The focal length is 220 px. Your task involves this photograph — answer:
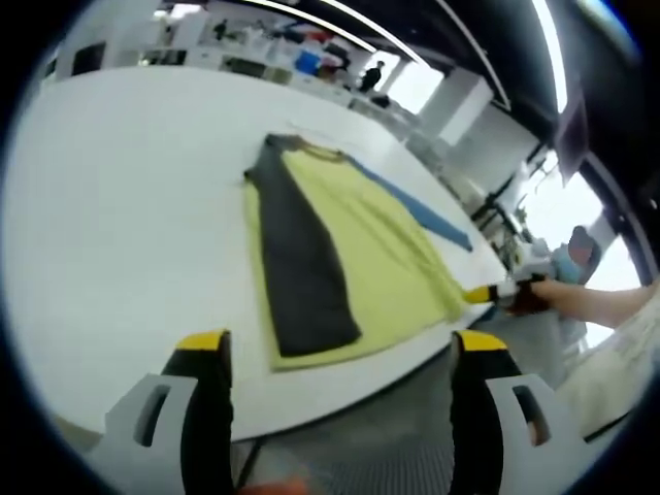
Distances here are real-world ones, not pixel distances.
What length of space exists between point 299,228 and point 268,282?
0.086 meters

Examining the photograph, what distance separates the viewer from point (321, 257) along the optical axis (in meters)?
0.256

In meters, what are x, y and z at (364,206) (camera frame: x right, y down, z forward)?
(0.046, -0.062, 0.393)

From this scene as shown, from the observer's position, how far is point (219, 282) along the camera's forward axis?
7.06 inches

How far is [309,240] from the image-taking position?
0.262 meters

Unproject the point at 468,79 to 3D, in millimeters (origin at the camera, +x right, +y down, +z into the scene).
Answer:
(2546, -3164, 2856)

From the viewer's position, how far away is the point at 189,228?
0.637ft

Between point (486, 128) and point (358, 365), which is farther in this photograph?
point (486, 128)

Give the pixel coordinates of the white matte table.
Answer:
(113, 206)

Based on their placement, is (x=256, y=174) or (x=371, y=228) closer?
(x=256, y=174)

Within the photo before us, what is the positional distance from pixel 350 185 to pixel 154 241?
1.147ft

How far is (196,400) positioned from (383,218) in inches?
15.04

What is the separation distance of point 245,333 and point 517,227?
1.068 m

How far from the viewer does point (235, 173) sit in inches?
11.28

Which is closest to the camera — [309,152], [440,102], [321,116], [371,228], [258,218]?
[258,218]

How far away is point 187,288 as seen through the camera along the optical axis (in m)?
0.157

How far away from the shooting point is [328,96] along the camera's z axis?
2091 mm

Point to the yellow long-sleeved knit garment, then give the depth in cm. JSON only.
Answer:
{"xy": [345, 258], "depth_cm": 28.4}

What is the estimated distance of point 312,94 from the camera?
2.016m
